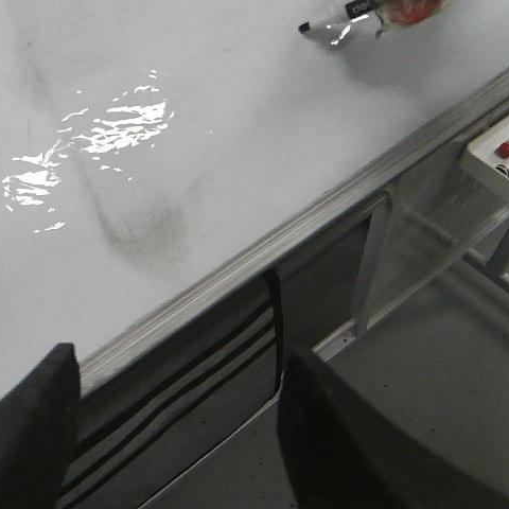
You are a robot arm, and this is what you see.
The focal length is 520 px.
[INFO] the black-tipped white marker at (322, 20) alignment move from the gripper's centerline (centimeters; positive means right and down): [+9.4, -8.1]
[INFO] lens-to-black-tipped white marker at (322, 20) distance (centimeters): 33.4
